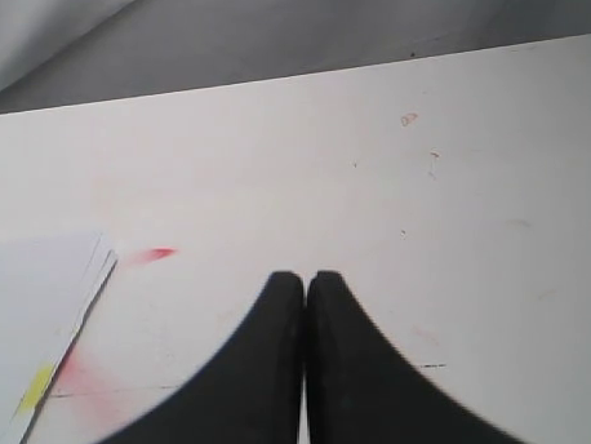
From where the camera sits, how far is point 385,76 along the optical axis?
0.64 m

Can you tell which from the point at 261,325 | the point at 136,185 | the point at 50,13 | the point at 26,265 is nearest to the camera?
the point at 261,325

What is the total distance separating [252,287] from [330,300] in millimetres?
314

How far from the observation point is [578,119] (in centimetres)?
51.3

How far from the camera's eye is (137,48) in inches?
37.84

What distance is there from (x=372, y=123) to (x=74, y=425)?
34.6cm

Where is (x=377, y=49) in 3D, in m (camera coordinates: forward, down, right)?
(0.964, -0.265, 0.126)

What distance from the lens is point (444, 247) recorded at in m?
0.41

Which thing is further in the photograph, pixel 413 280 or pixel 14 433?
pixel 413 280

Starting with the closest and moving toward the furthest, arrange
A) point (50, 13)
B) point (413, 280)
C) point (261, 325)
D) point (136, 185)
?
point (261, 325) → point (413, 280) → point (136, 185) → point (50, 13)

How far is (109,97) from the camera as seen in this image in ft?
3.33

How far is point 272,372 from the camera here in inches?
3.21

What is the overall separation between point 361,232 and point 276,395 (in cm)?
36.8

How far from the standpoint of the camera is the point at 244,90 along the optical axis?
2.197ft

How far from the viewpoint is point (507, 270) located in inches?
15.28

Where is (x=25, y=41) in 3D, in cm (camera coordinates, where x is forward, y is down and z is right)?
(94.7, -27.1, -40.7)

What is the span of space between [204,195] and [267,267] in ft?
0.38

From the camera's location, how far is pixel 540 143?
0.49 m

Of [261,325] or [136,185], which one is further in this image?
[136,185]

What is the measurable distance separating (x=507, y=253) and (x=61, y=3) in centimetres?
77.3

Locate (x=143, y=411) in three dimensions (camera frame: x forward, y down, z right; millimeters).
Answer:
(348, 99, -80)

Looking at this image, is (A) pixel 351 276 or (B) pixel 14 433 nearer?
(B) pixel 14 433

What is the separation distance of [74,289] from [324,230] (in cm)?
17.5
